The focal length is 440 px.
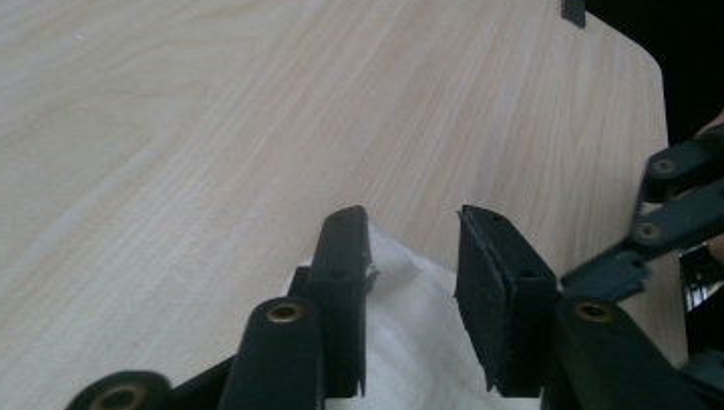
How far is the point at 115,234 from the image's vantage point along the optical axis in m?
0.13

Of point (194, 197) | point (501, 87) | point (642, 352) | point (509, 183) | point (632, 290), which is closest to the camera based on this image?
point (642, 352)

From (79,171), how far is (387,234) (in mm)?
104

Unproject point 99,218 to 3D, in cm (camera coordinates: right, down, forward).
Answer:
(-7.9, 0.4, 13.1)

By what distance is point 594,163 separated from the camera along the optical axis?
240 millimetres

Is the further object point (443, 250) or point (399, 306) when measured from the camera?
point (443, 250)

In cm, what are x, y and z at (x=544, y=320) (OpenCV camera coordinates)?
(3.1, 1.9, 7.2)

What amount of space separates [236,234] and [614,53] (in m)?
0.32

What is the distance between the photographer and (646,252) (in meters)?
0.13

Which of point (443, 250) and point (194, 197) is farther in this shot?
point (443, 250)

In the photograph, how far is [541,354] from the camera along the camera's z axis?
73 millimetres

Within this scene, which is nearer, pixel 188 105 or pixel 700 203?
pixel 700 203

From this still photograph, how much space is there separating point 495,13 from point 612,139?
0.376 ft

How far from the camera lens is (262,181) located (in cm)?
15.8

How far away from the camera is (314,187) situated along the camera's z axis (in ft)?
0.54

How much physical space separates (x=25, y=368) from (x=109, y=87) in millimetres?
97

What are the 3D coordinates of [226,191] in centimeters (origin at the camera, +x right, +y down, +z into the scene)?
(-4.7, -0.4, 15.1)

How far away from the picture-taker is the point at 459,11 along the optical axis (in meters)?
0.28

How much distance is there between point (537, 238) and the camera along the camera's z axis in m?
0.19

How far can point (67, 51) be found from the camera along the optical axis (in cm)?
15.9

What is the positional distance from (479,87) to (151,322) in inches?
7.76

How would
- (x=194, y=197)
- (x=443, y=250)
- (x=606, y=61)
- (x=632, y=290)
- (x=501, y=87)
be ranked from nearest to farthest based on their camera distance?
(x=632, y=290), (x=194, y=197), (x=443, y=250), (x=501, y=87), (x=606, y=61)

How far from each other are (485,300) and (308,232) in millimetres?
84
